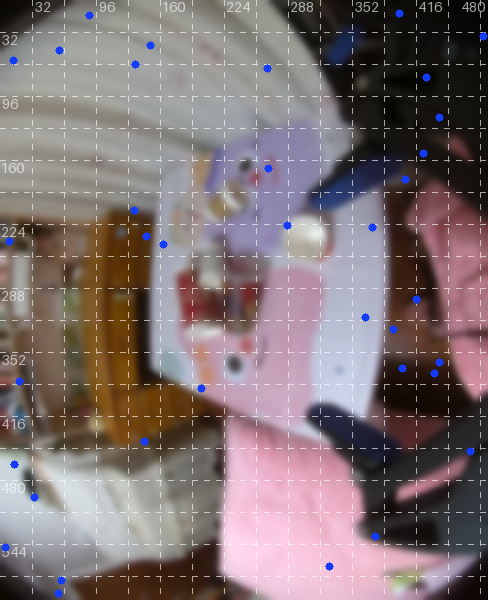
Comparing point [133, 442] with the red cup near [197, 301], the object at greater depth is point [133, 442].
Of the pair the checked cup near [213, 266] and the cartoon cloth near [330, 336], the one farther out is the checked cup.
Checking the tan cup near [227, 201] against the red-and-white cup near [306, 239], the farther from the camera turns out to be the tan cup.
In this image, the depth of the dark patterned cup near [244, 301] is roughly 0.444 metres.
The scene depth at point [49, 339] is 1.294 metres.
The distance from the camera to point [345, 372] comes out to 0.371 metres.
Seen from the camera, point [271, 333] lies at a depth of 0.473 metres.
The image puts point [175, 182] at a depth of 0.706 metres.
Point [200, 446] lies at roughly 1.436 metres from the camera.
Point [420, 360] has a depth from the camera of 0.790 metres.
